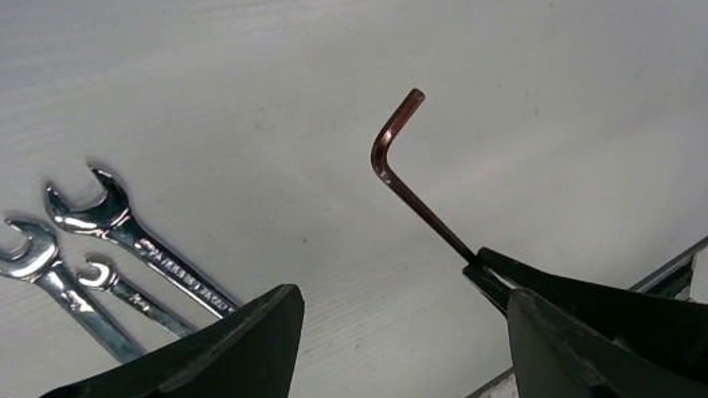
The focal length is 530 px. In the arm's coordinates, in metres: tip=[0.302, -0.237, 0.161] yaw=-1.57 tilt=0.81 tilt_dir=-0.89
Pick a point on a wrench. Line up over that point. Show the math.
Wrench: at (40, 268)
Going straight down, the gripper lands at: (227, 180)
Gap right in the picture ≈ -0.080 m
Gap up in the picture ≈ -0.022 m
Picture right, in the arm's axes = (cos(yaw), sin(yaw)) = (cos(-1.57), sin(-1.57)) = (0.001, -1.000)
Picture up, in the arm's axes = (-sin(yaw), cos(yaw)) = (1.000, 0.001)
Move = gap right * picture right + gap up * picture up = -0.080 * (0.001, -1.000) + (-0.022) * (1.000, 0.001) = (-0.022, 0.080) m
Target = tip + move = (0.302, -0.237) + (-0.022, 0.080) = (0.280, -0.157) m
Length of the move = sqrt((-0.022)^2 + 0.080^2) = 0.083 m
Lined up already (within 0.02 m)? 0.083 >= 0.02, so no
